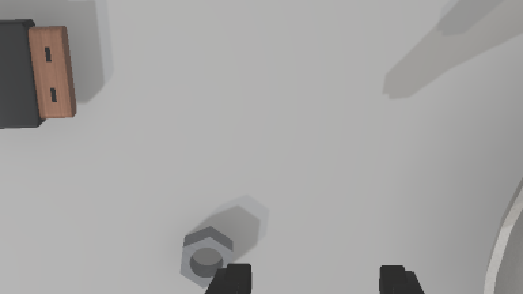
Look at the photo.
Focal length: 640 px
Query: How far is it, along the gripper's heading, from the fingertips to the nut seen at <205, 241>?
Result: 3.4 cm
Query: Quick check: fingertips to the plug seen at <15, 72>, along the approach axis, how far?
Result: 3.4 cm
Query: How far forward must the end effector still travel before its fingertips draw even with the spot at <11, 66>?
Result: 3.4 cm
Query: Find the left/right offset of the plug seen at <15, 72> relative to the tips of the gripper.
Result: left by 8.5 cm
Query: How far should the hand move laterally to line up with the nut seen at <205, 241>?
Result: left by 3.5 cm
